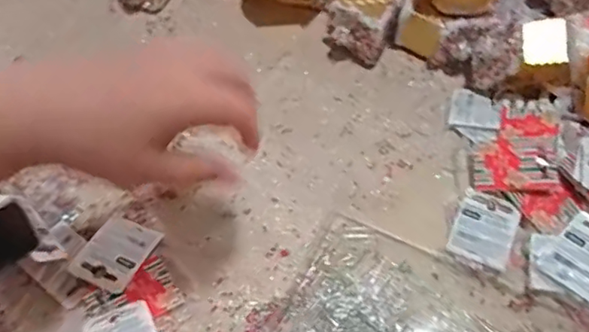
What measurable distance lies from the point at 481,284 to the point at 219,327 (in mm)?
195

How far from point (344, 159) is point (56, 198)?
0.772 ft

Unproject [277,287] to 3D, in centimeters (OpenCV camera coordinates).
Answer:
(-1.3, 8.9, 40.1)

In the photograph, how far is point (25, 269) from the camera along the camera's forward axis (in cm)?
39.9

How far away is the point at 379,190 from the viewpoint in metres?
0.450

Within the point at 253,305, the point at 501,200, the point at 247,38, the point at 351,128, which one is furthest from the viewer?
the point at 247,38

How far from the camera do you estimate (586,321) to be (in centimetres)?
39.1

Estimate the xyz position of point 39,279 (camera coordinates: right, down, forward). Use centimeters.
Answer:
(-18.6, 8.3, 39.6)

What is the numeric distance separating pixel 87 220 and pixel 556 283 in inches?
13.80

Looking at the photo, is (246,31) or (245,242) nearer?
(245,242)

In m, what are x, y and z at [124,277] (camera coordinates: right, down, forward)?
(-0.122, 0.080, 0.390)

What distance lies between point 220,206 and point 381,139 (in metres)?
0.149

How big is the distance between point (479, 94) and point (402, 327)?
0.740ft

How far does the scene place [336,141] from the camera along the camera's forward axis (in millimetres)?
479

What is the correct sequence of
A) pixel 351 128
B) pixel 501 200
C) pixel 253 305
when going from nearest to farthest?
pixel 253 305
pixel 501 200
pixel 351 128

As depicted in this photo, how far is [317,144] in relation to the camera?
0.477 metres

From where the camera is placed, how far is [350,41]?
51.6cm

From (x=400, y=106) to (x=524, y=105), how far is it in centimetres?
10.3

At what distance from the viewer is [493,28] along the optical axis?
50.0 cm

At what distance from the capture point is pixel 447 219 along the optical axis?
0.432 meters

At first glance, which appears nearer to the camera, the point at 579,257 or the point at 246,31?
the point at 579,257

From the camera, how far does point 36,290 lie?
1.291ft

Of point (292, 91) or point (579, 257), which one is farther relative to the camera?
point (292, 91)
